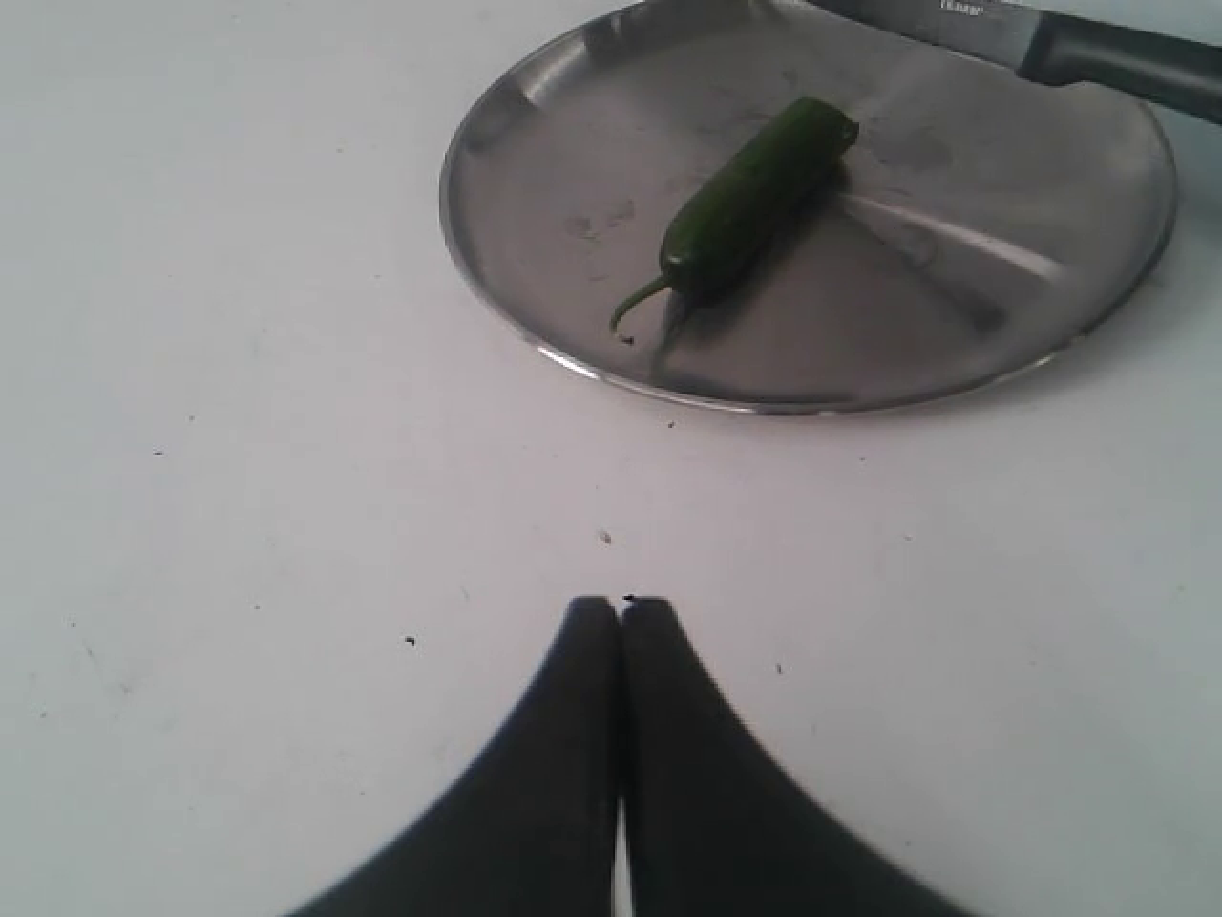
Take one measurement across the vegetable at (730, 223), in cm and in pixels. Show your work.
True size ≈ 3.0 cm
Edges: (695, 192), (759, 249)
Apparent size = √((759 − 695)² + (249 − 192)²) = 86 px
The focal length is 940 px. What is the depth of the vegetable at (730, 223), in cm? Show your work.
Distance = focal length × true size ÷ apparent size = 940 × 3.0 ÷ 86 = 32.8 cm
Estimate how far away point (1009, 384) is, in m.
0.293
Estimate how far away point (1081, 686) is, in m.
0.225
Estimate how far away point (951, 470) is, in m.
0.272
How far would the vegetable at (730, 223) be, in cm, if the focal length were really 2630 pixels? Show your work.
Distance = focal length × true size ÷ apparent size = 2630 × 3.0 ÷ 86 = 91.7 cm
